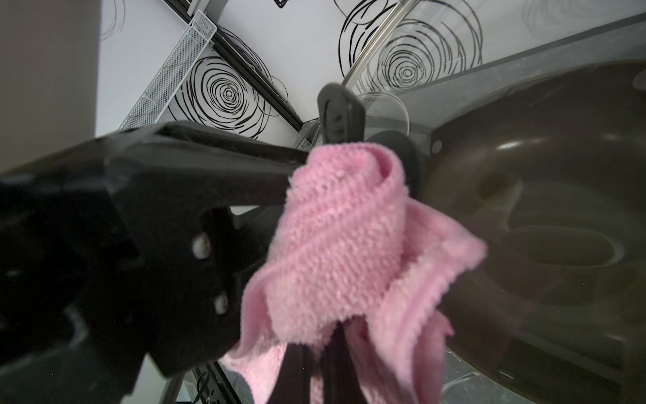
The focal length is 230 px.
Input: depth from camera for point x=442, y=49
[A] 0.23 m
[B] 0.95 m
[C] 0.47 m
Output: [C] 0.47 m
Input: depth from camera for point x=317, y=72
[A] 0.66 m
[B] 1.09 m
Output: [A] 0.66 m
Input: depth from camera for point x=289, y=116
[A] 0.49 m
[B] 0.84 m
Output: [B] 0.84 m
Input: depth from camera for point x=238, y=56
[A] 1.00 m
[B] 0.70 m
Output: [B] 0.70 m
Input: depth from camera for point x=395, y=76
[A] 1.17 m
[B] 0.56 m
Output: [B] 0.56 m
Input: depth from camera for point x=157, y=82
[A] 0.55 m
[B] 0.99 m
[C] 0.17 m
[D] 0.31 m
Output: [A] 0.55 m
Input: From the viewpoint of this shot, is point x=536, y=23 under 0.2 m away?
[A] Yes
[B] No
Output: [B] No
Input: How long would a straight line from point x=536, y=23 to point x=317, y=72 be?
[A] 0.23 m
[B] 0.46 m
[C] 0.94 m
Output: [B] 0.46 m
